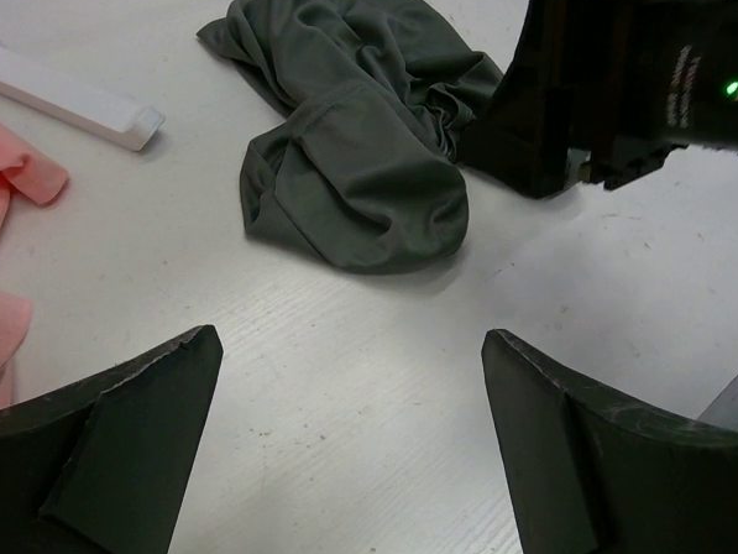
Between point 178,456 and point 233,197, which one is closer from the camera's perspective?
point 178,456

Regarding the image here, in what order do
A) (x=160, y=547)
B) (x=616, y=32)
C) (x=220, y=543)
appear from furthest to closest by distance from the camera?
(x=220, y=543)
(x=616, y=32)
(x=160, y=547)

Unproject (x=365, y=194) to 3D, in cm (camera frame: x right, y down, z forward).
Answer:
(-0.3, -5.6, 33.0)

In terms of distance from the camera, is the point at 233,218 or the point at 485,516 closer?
the point at 485,516

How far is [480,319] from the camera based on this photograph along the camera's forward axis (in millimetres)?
334

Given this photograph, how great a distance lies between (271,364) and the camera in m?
0.30

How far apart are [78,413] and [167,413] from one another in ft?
0.11

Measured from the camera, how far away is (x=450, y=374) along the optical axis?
12.28 inches

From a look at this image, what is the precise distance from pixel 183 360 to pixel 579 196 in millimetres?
365

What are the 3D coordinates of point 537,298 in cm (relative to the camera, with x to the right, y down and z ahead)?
(12.0, 1.6, 34.7)

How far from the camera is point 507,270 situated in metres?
0.36

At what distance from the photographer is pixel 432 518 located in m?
0.27

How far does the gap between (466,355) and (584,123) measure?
16.2cm

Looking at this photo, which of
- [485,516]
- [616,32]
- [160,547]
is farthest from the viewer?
[485,516]

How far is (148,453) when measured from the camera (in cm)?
10.5

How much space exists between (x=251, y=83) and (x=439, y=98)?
0.17 metres

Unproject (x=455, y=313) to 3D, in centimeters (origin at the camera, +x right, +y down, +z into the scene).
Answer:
(5.9, 2.5, 33.4)

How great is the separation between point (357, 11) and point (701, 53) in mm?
321

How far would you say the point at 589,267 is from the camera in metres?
0.36

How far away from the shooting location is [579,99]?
0.21m

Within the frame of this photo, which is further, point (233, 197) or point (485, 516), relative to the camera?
point (233, 197)

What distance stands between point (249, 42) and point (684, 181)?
394mm

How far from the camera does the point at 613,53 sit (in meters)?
0.20
